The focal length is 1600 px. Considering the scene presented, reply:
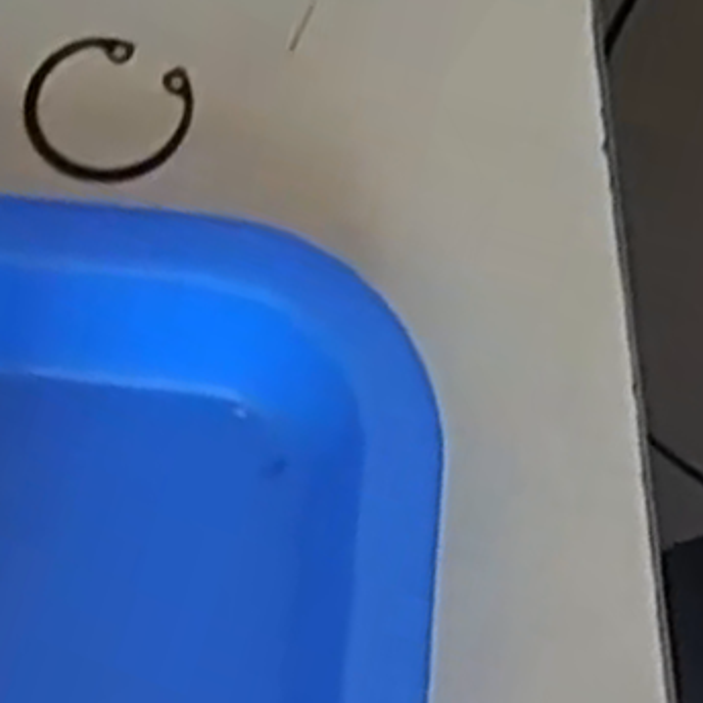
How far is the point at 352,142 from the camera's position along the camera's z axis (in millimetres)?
348

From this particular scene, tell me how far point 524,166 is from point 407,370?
0.223ft

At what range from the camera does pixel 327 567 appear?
1.030ft

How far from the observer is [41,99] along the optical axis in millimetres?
344

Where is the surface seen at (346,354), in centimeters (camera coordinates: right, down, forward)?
(-0.1, 0.1, 29.8)

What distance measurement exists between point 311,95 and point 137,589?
11.4 cm

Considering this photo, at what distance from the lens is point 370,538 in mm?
302

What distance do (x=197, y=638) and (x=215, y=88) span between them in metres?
0.119

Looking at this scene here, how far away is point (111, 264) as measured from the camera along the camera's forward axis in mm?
296

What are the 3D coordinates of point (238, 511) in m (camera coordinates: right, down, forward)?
(-0.023, 0.032, 0.318)

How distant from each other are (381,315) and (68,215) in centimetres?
6.2

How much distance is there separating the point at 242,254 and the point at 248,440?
0.041 m

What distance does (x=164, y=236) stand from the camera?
298mm

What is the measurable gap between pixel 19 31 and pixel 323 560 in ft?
0.448

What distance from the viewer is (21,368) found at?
0.318 meters

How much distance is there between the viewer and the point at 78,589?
12.51 inches

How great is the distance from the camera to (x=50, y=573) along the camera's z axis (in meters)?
0.318

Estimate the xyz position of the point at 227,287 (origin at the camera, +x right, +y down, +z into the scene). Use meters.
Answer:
(-0.023, -0.012, 0.297)
